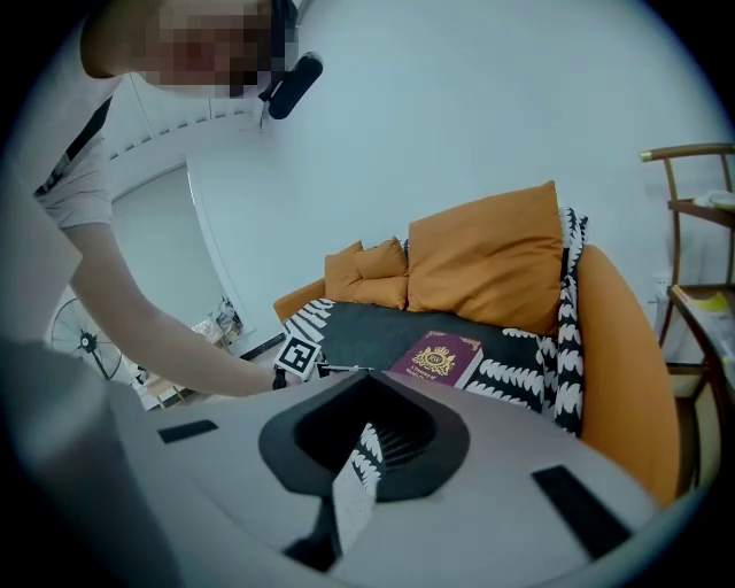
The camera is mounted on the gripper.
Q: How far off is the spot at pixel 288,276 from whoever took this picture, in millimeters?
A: 2028 millimeters
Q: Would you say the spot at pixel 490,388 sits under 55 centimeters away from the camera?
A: Yep
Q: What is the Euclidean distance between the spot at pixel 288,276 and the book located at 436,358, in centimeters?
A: 205.9 centimeters
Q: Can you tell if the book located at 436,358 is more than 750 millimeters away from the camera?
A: Nope
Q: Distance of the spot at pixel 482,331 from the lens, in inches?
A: 16.2 inches
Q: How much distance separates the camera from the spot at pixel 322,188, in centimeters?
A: 127.6 centimeters
